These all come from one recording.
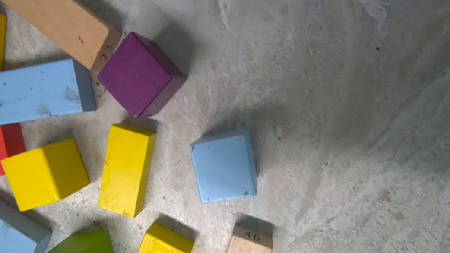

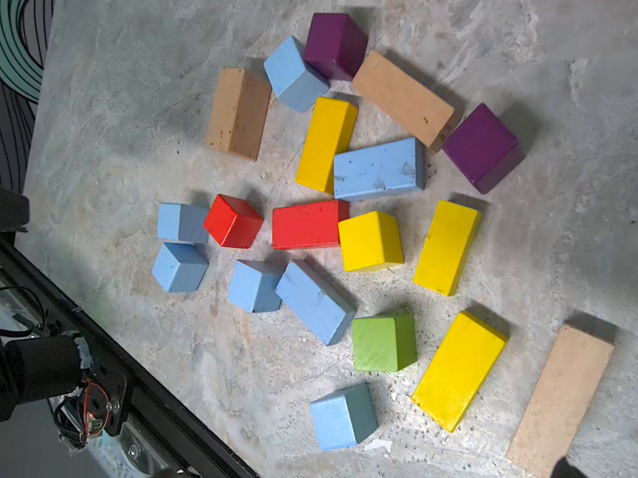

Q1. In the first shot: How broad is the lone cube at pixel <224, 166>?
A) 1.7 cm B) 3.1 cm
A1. B)

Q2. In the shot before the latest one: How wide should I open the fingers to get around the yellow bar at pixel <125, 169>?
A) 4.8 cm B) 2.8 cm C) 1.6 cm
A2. B)

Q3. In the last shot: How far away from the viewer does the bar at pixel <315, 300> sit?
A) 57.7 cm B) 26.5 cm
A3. B)

